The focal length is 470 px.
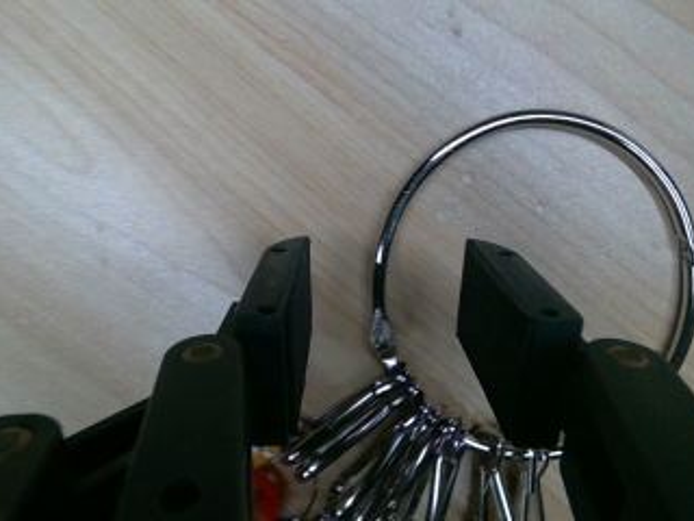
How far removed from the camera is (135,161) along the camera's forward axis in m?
0.110

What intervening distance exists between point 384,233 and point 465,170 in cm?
2.5

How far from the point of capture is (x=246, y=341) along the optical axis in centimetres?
7.2

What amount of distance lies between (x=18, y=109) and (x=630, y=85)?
14.5cm

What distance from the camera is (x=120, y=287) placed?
115mm

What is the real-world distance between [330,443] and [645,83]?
0.383ft

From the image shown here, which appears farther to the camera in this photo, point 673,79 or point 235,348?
point 673,79

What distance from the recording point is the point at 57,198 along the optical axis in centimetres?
11.1

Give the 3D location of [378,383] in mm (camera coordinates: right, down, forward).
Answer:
(8, 30, 116)

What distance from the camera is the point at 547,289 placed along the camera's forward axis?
7.9cm

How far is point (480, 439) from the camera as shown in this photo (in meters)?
0.120

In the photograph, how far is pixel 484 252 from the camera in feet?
0.303

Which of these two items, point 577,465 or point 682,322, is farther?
point 682,322

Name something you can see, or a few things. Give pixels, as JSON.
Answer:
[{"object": "large silver key ring", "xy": [586, 163]}]

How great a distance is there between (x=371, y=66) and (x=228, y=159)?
4.0 cm

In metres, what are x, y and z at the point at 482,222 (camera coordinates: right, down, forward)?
(0.034, -0.009, 0.117)

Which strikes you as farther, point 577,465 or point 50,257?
point 50,257

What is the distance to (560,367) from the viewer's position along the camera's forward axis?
2.90 inches
